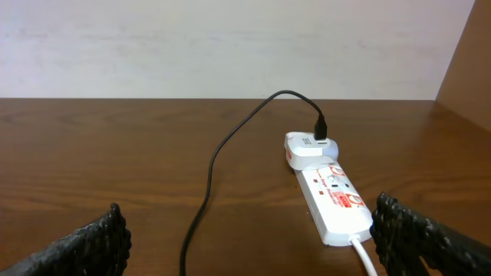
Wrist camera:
1. With the gripper opened to 10 cm, will the socket fit between the fingers? Reply YES or NO.
YES
2. Which of these is closer to the viewer: the wooden side panel or the socket? Answer in a sentence.
The socket is nearer the lens.
